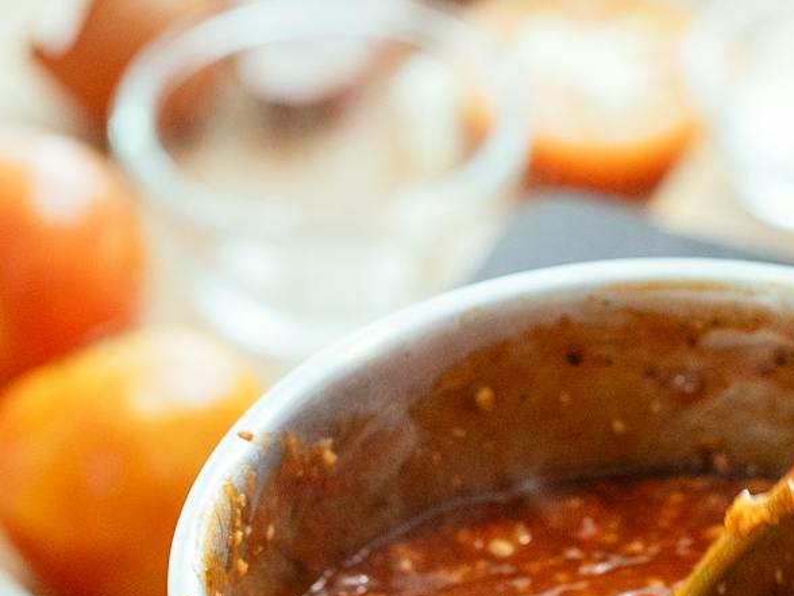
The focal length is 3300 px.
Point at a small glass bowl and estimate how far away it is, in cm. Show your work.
Position in the image: (316, 162)
Edge pixels: (145, 197), (524, 115)
Size in pixels = √((524 - 145)² + (197 - 115)²) = 388 px
Real size ≈ 11.1 cm
Distance from the camera = focal length · real size / size in pixels = 3300 · 11.1 / 388 = 94.4 cm
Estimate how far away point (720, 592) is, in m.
0.61
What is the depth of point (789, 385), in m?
0.67
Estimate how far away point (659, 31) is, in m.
0.99
